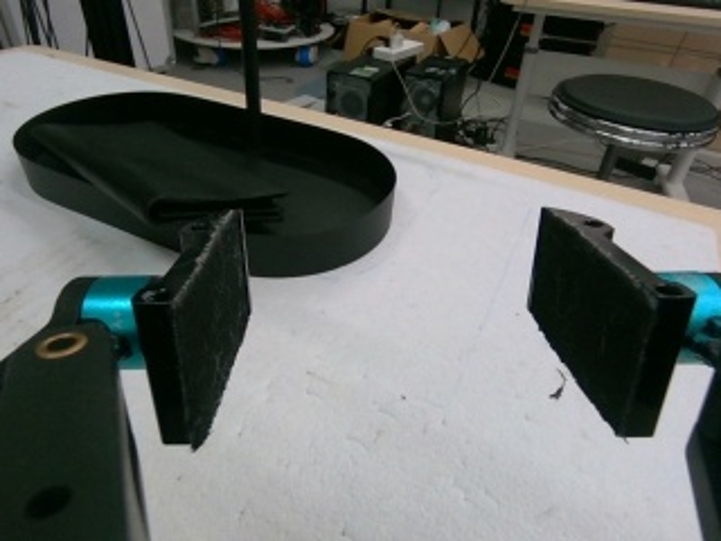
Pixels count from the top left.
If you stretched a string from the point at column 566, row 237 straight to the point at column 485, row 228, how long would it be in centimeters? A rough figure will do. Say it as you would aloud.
Twenty-five centimetres
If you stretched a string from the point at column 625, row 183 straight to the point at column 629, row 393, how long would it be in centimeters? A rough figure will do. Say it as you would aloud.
Two hundred two centimetres
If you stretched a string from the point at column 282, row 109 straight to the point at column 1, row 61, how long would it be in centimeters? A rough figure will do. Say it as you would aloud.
Thirty-seven centimetres
